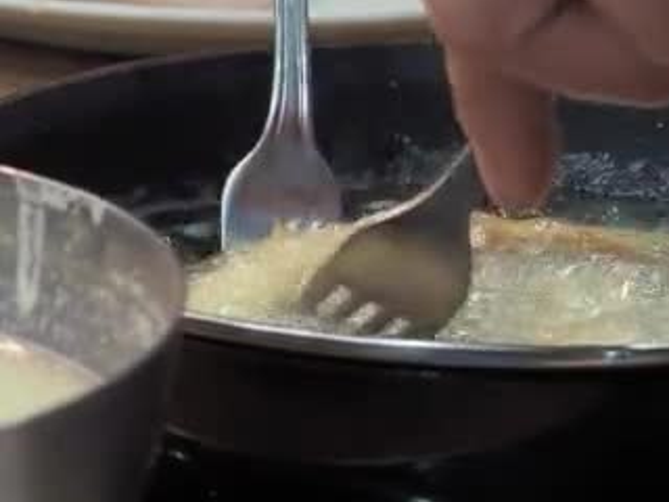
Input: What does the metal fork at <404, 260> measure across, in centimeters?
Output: To fit around the metal fork at <404, 260>, the fingers should spread 2.9 centimetres.
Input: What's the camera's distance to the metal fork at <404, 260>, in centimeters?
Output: Looking through the camera, the metal fork at <404, 260> is about 76.0 centimetres away.
